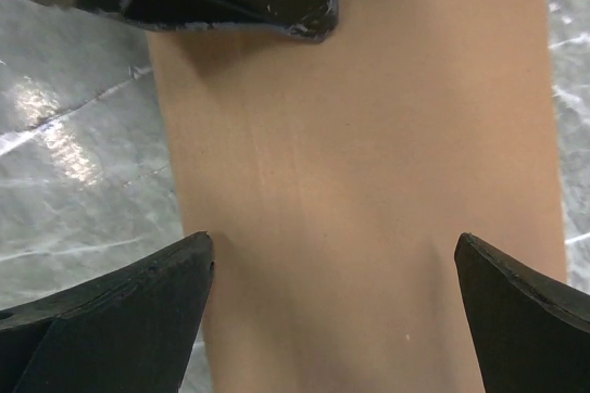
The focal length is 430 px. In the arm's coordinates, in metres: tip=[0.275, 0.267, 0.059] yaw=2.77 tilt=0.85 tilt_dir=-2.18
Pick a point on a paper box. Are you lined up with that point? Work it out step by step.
Paper box: at (336, 161)
Where the gripper would land, going straight down: (324, 236)
Offset right in the image ≈ 0.005 m
Offset up in the image ≈ 0.029 m
Image right, in the arm's axes = (cos(yaw), sin(yaw)) = (cos(2.77), sin(2.77)) = (-0.932, 0.363)
Image up, in the arm's axes = (-sin(yaw), cos(yaw)) = (-0.363, -0.932)
Move = offset right × image right + offset up × image up = 0.005 × (-0.932, 0.363) + 0.029 × (-0.363, -0.932) = (-0.015, -0.025) m
Target = tip + move = (0.275, 0.267) + (-0.015, -0.025) = (0.260, 0.242) m
Distance to move = √((-0.015)² + (-0.025)²) = 0.029 m
Lined up (within 0.02 m)? 0.029 ≥ 0.02, so no
